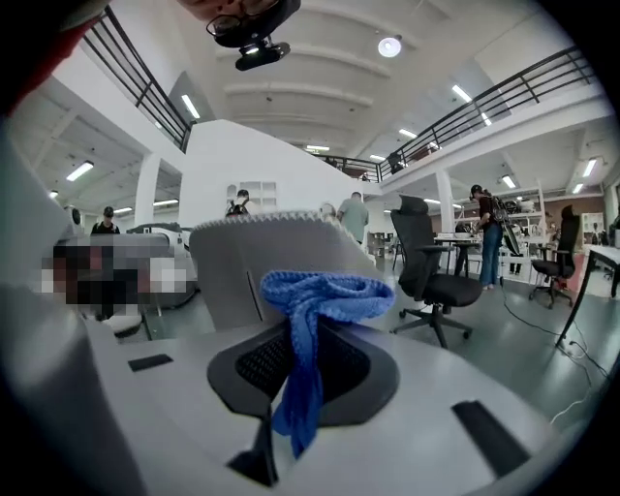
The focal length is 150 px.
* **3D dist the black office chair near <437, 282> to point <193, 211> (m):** 3.52
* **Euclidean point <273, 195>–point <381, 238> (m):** 4.58
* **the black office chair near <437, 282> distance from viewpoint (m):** 0.82
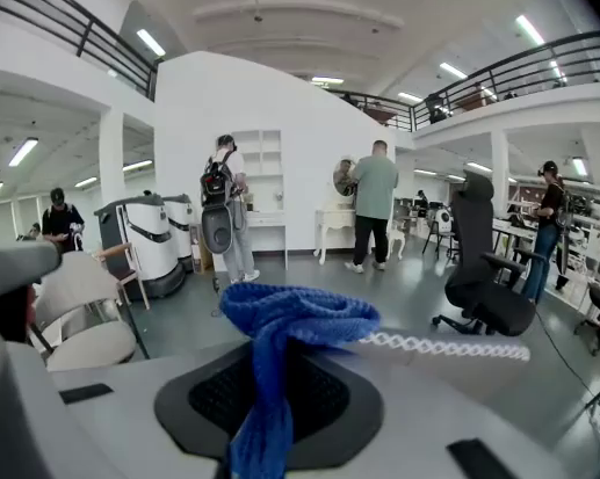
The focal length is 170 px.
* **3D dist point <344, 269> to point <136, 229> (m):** 2.36
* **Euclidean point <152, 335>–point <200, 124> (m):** 2.68
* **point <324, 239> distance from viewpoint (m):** 2.39
